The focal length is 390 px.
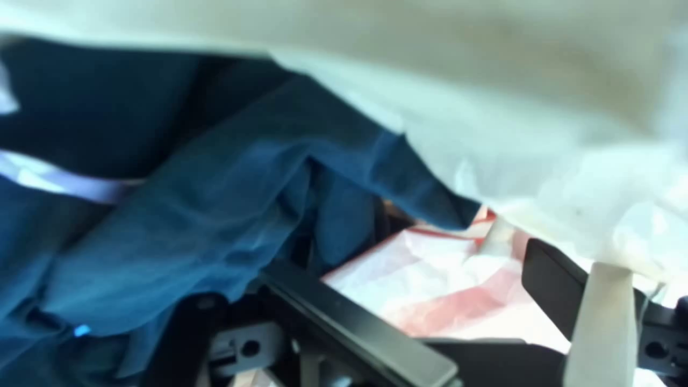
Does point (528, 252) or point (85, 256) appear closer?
point (85, 256)

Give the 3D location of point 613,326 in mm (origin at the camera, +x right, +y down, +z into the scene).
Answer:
(63, 31, 93)

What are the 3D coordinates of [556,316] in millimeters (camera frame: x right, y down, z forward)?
(74, 42, 138)

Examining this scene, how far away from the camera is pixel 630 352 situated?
0.084m

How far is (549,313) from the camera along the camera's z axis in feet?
0.470

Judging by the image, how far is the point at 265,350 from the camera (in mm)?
111

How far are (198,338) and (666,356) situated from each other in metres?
0.128

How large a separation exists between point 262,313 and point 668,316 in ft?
0.382

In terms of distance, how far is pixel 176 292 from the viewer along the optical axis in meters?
0.125

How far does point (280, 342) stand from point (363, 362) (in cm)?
4.1

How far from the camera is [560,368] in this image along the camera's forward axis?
0.086m

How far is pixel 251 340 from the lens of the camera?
0.358ft

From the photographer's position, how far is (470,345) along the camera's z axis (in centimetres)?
9.3

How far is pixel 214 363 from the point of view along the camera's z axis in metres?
0.080

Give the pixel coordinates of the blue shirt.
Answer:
[214, 199]

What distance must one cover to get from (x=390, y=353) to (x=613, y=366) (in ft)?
0.143

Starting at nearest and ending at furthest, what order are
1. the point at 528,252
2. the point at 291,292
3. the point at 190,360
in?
the point at 190,360
the point at 291,292
the point at 528,252

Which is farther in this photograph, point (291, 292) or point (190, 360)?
point (291, 292)
